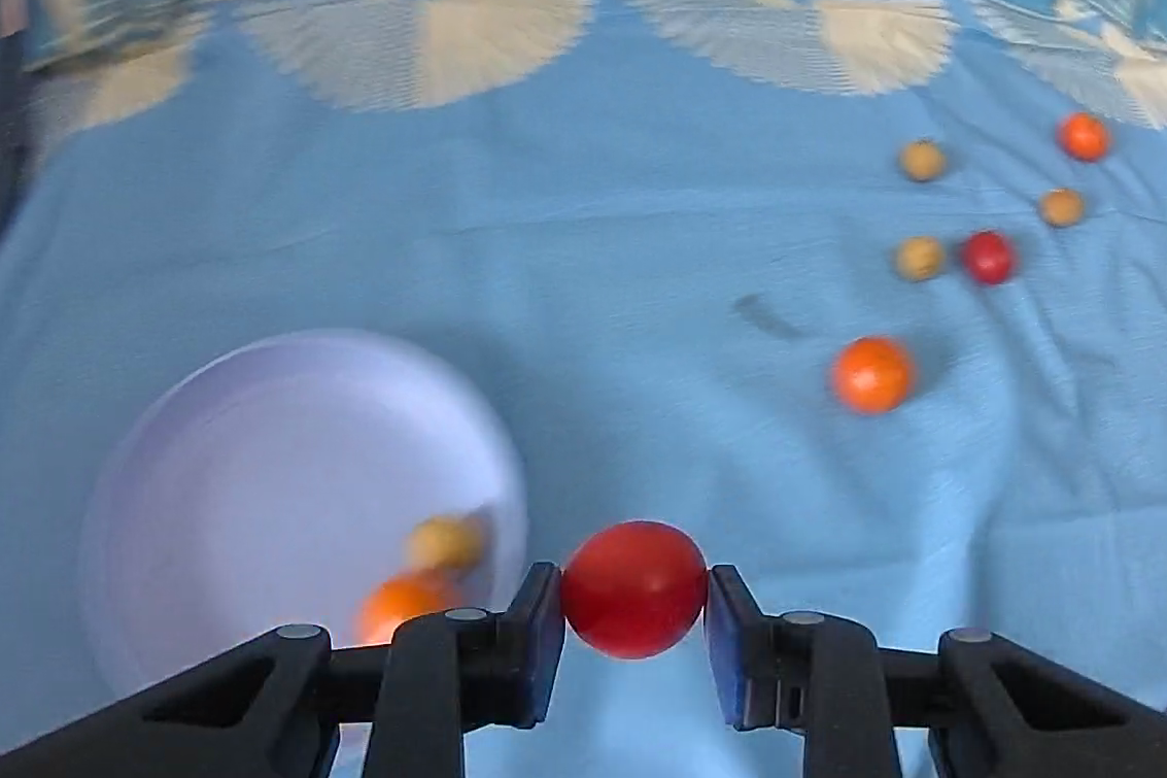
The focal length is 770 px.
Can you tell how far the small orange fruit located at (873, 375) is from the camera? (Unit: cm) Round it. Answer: roughly 35 centimeters
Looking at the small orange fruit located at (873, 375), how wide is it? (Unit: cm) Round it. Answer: roughly 4 centimeters
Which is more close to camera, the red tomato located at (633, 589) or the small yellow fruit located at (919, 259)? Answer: the red tomato
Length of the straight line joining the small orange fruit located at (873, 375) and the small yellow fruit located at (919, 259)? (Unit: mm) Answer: roughly 93 millimeters
